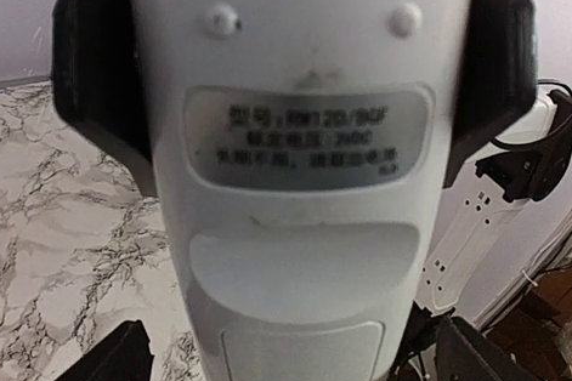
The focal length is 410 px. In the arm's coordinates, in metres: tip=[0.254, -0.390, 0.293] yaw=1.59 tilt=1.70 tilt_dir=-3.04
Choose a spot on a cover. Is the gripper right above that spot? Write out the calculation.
Cover: pixel (304, 360)
Going straight down, the gripper lands: below the picture
Gap right in the picture ≈ -0.008 m
Gap up in the picture ≈ -0.024 m (measured parallel to the ground, though from here the point appears above the landing spot)
Picture right, in the arm's axes = (cos(yaw), sin(yaw)) = (cos(1.59), sin(1.59)) = (-0.019, 1.000)
Picture up, in the arm's axes = (-sin(yaw), cos(yaw)) = (-1.000, -0.019)
Move = gap right × picture right + gap up × picture up = -0.008 × (-0.019, 1.000) + (-0.024) × (-1.000, -0.019) = (0.024, -0.008) m
Target = tip + move = (0.254, -0.390) + (0.024, -0.008) = (0.278, -0.398) m
Length of the move = √(0.024² + (-0.008)²) = 0.025 m
Lined up (within 0.02 m)? 0.025 ≥ 0.02, so no
